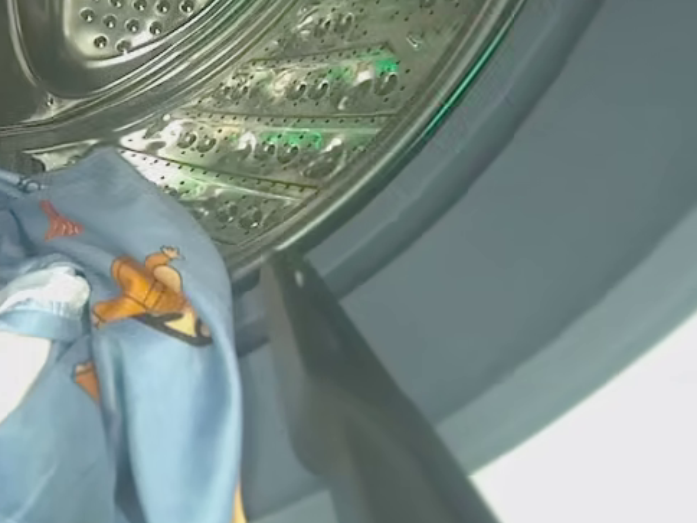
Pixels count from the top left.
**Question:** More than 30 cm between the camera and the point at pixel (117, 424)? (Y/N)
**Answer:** N

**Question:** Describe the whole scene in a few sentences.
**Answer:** The view looks into the opening of a metal drum with perforated, dimpled walls, surrounded by a grey rubbery rim. Light blue fabric with orange cartoon-like prints hangs on the left, with a patch of white near it. A dark gripper finger reaches in from the bottom, and a plain white area fills the lower right corner.

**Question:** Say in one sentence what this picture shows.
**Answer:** A dark gripper finger is next to light blue printed fabric at the opening of a shiny metal washing machine or dryer drum.

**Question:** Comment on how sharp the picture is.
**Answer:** Somewhat soft and blurry

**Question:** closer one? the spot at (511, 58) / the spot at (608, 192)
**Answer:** The spot at (608, 192)

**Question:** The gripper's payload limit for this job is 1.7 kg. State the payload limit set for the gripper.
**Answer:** 1.7 kg

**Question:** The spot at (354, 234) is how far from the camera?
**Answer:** 21.2 cm

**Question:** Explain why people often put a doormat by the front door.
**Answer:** It lets people wipe dirt and water off their shoes before going inside.

